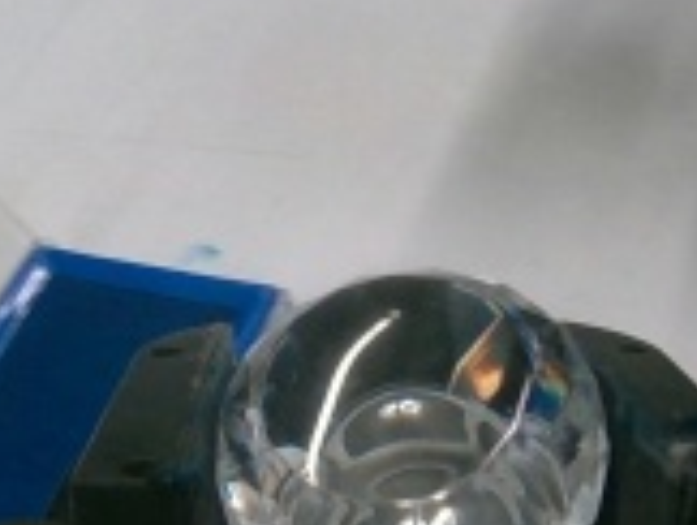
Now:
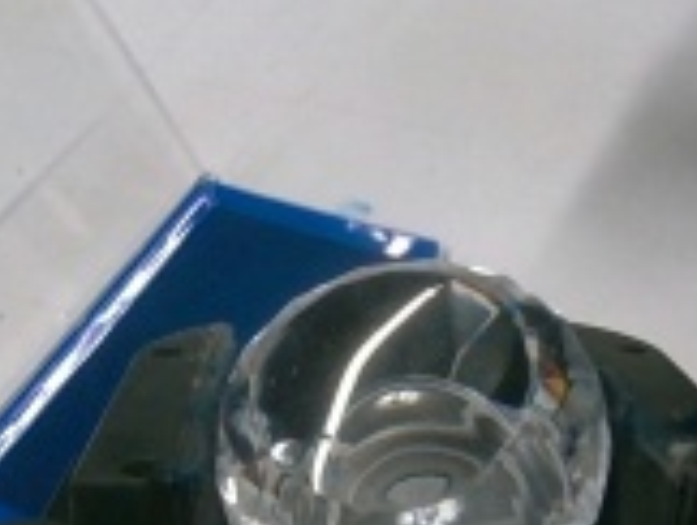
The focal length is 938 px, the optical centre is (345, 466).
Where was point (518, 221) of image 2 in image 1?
[370, 248]
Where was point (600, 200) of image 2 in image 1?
[453, 214]
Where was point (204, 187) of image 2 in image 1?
[39, 255]
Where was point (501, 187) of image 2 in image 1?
[352, 212]
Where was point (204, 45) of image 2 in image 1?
[46, 90]
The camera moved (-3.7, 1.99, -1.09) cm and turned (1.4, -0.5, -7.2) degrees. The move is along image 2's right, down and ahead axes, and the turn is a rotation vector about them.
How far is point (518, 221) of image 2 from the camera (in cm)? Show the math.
Same point in image 1: (370, 248)
Lens distortion: small
Without the rotation = (370, 248) rotated by (-1.4, 0.5, 7.2) degrees = (404, 277)
Disparity in x = 404 - 518 = -114 px
Pixels from centre = 404 - 345 = 59 px
Depth = (focal length * move right - pixels from centre * move ahead) / disparity = (938 * (-3.7) - 59 * (-1.09)) / (-114) = (-3470.6 - (-64.31)) / (-114) = -3406.29 / (-114) = 29.9 cm
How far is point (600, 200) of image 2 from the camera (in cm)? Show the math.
Same point in image 1: (453, 214)
Lens distortion: small
Without the rotation = (453, 214) rotated by (-1.4, 0.5, 7.2) degrees = (490, 254)
Disparity in x = 490 - 600 = -110 px
Pixels from centre = 490 - 345 = 145 px
Depth = (focal length * move right - pixels from centre * move ahead) / disparity = (938 * (-3.7) - 145 * (-1.09)) / (-110) = (-3470.6 - (-158.05)) / (-110) = -3312.55 / (-110) = 30.1 cm
